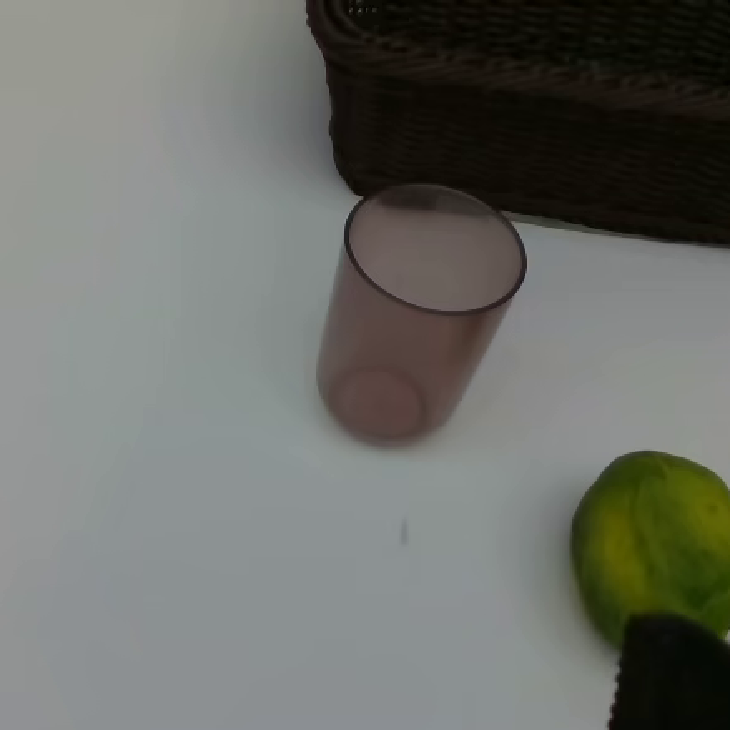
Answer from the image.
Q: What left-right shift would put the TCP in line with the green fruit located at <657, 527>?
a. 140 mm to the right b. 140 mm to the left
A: a.
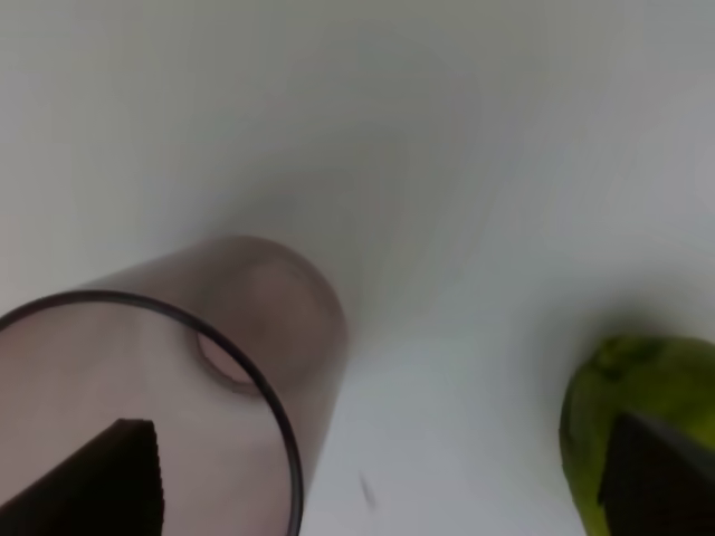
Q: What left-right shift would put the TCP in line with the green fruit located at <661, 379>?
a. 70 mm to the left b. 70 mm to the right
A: b.
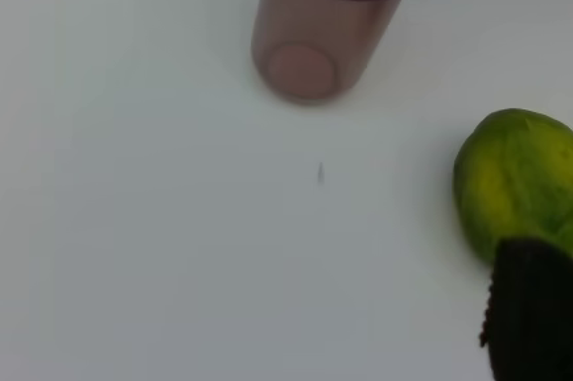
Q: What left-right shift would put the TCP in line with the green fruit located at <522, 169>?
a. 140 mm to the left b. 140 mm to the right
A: b.
